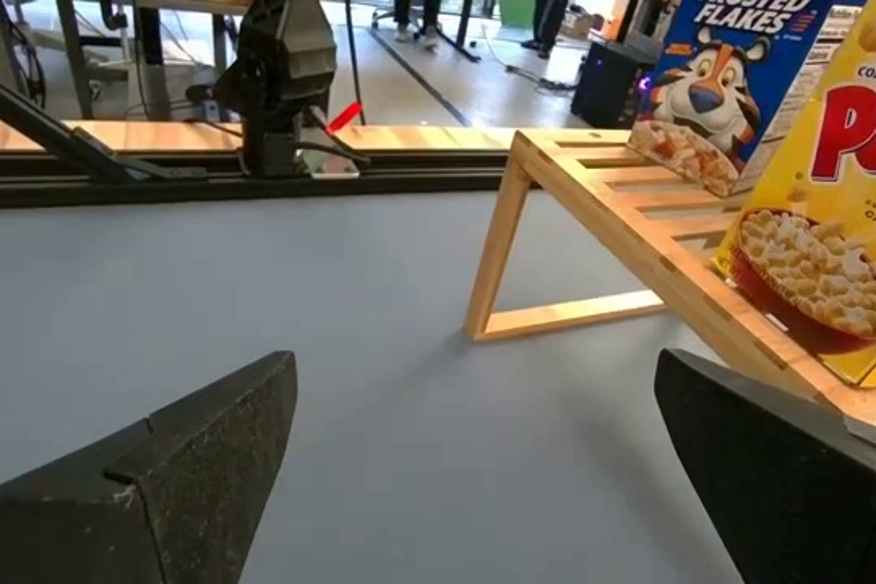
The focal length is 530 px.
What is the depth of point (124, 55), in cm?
225.6
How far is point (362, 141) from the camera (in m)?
0.624
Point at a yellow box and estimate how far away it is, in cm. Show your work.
Pixel: (841, 257)
Endpoints: (838, 49), (838, 373)
Apparent size = 373 - 49 = 324 px
Actual size: about 10.9 cm
Distance = focal length * actual size / apparent size = 530 * 10.9 / 324 = 17.8 cm
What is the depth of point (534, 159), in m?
0.311
